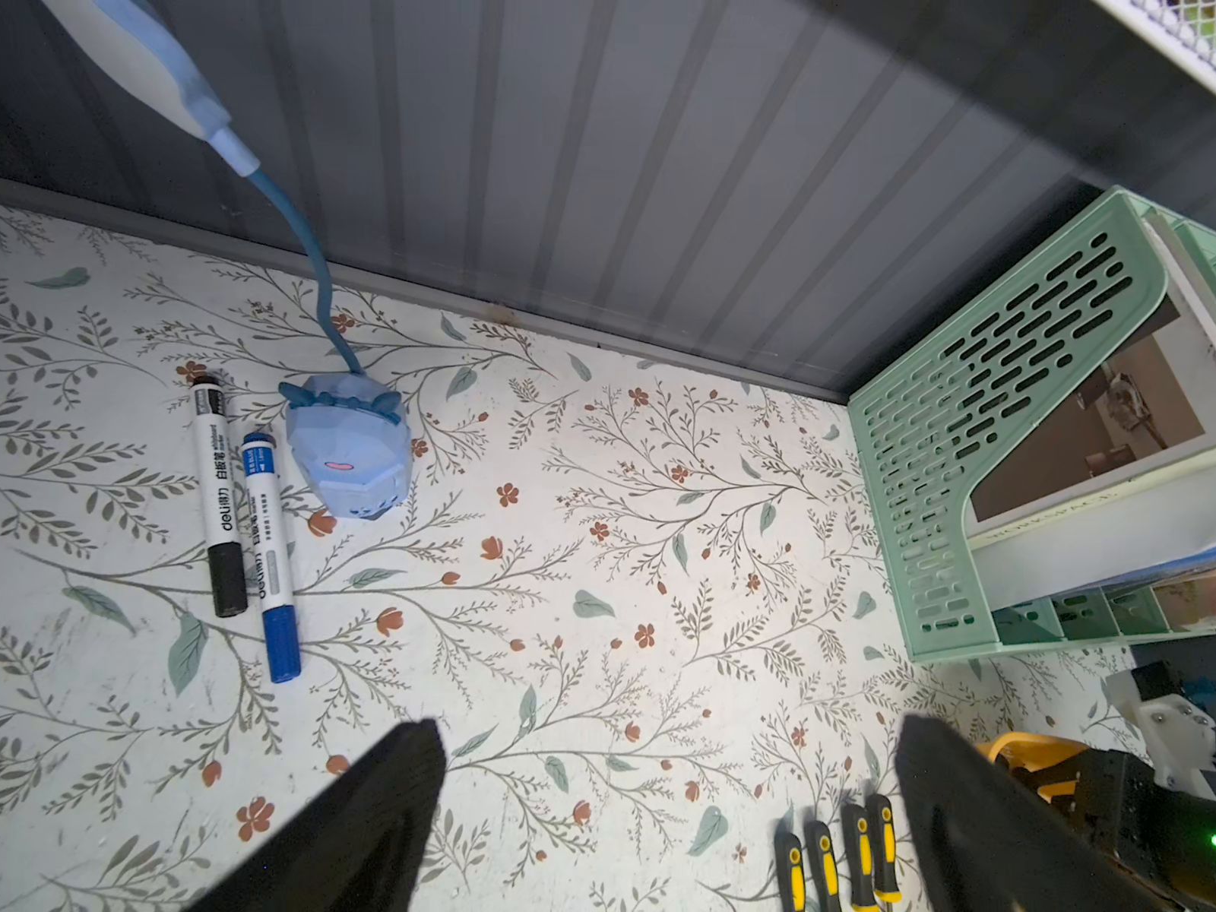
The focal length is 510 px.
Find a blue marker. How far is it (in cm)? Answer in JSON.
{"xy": [270, 549], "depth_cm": 29.6}
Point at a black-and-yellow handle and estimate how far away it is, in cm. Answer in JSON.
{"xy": [878, 805], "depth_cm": 38.1}
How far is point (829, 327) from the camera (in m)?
0.493
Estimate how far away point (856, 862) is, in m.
0.361
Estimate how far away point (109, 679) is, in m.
0.260
